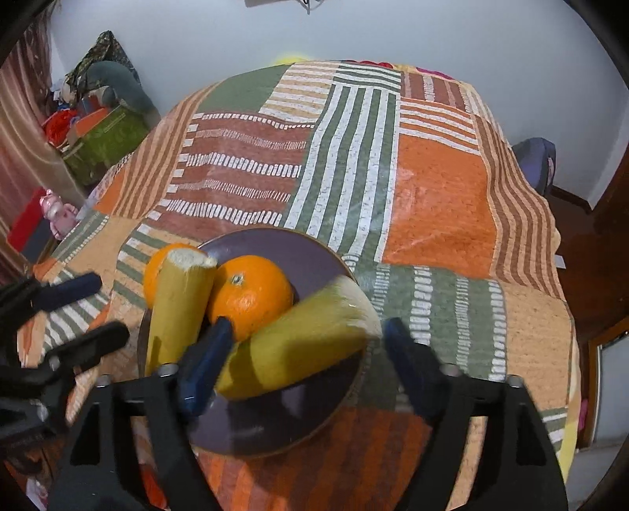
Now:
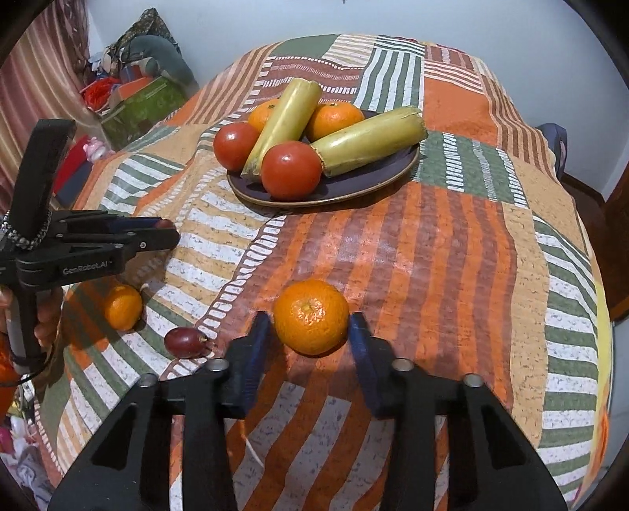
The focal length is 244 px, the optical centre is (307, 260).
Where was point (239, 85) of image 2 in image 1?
[163, 160]
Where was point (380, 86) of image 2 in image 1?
[334, 162]
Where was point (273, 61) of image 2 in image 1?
[199, 121]
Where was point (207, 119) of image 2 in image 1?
[131, 211]
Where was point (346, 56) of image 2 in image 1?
[293, 104]
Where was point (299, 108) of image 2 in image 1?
[182, 319]
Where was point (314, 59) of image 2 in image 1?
[249, 115]
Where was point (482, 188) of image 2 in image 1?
hidden
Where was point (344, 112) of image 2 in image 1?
[252, 303]
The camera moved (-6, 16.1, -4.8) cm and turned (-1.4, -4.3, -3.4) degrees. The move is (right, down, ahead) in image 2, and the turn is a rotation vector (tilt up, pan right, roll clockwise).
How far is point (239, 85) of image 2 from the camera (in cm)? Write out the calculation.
Match in image 1: (163, 160)
Lens distortion: too large to triangulate
Depth ≈ 36.8 cm
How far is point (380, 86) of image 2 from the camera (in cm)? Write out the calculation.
Match in image 1: (334, 162)
Lens distortion: too large to triangulate
Depth ≈ 30.0 cm
